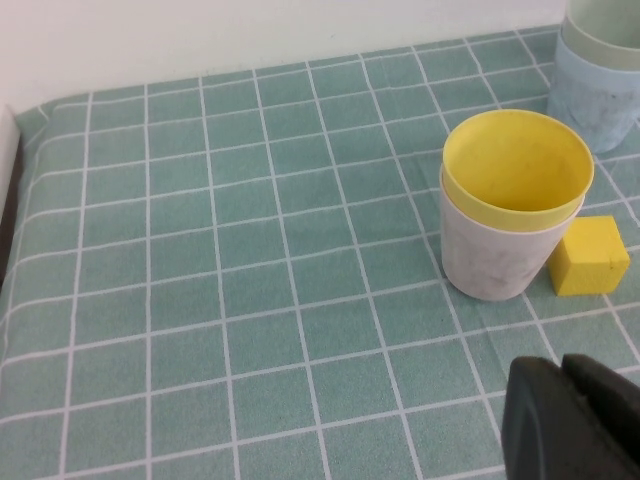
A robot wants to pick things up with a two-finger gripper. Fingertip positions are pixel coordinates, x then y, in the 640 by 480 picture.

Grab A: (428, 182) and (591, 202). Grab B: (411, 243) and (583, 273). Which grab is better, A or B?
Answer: A

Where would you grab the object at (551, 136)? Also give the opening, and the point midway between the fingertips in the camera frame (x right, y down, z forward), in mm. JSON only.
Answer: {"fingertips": [[430, 176], [591, 211]], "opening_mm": 90, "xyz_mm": [106, -31, 348]}

